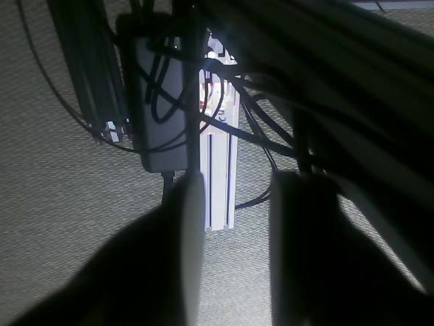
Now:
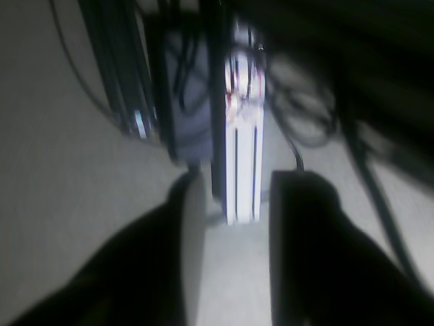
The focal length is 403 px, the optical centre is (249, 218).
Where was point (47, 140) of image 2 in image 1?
[16, 145]
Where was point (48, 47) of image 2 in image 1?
[17, 50]
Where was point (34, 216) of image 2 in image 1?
[1, 223]
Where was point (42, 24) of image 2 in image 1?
[11, 26]
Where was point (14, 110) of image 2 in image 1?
out of view
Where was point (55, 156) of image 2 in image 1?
[24, 162]
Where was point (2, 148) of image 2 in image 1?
out of view
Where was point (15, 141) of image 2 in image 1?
out of view
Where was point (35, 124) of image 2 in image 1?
[2, 128]
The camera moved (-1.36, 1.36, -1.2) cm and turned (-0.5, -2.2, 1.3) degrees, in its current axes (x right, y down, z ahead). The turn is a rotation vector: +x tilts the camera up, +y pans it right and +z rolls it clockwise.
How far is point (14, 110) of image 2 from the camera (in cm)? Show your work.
Match in image 1: out of view, so can't triangulate
Depth ≈ 54.0 cm
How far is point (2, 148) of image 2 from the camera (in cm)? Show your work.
Match in image 1: out of view, so can't triangulate
Depth ≈ 56.6 cm
